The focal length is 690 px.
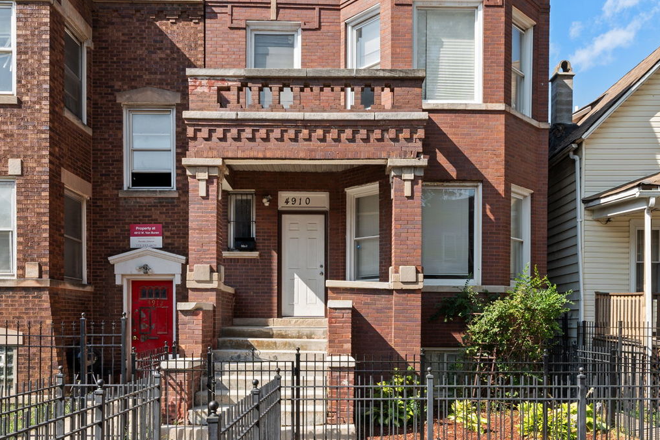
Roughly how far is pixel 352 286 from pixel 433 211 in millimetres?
2643

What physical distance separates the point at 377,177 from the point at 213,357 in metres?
4.63

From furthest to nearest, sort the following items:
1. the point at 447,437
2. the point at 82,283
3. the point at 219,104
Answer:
the point at 82,283, the point at 219,104, the point at 447,437

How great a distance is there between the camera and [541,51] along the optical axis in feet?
47.5

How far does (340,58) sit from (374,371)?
674cm

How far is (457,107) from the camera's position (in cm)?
1320

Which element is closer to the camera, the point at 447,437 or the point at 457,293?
the point at 447,437

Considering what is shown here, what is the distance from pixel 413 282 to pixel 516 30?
6070 mm

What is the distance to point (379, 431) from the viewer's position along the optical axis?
36.4ft

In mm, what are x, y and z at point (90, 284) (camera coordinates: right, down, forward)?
(-4983, 1326, 14807)

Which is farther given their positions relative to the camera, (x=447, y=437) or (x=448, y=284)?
(x=448, y=284)

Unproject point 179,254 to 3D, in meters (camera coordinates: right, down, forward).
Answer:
(-3.16, 0.71, 14.79)

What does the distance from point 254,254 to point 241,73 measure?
4088 mm

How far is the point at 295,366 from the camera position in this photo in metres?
10.0

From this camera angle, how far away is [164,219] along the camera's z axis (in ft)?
48.8

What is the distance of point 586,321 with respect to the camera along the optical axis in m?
14.6

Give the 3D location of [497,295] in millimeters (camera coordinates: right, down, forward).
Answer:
(3224, 1452, 13151)

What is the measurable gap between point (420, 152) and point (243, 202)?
4530 mm

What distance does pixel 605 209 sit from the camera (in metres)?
14.1

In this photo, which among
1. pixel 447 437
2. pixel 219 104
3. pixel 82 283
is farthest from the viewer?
pixel 82 283

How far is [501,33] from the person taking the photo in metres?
13.3

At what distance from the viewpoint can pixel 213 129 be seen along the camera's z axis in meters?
12.1

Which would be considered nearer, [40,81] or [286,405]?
[286,405]
